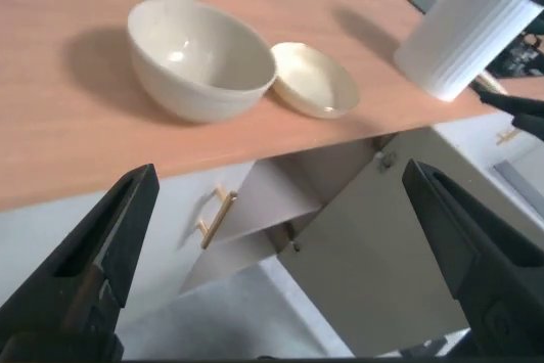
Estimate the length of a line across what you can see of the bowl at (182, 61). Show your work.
Physical size ≈ 13.6 cm
Edges: (132, 61), (274, 61)
Size in the image = 274 - 132 = 142 px
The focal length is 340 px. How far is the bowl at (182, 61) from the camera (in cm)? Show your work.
Depth = focal length × physical size / size in the image = 340 × 13.6 / 142 = 32.6 cm
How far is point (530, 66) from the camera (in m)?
1.084
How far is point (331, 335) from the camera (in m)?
1.113
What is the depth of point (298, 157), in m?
0.888
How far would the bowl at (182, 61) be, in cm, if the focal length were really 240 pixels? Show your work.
Depth = focal length × physical size / size in the image = 240 × 13.6 / 142 = 23.0 cm
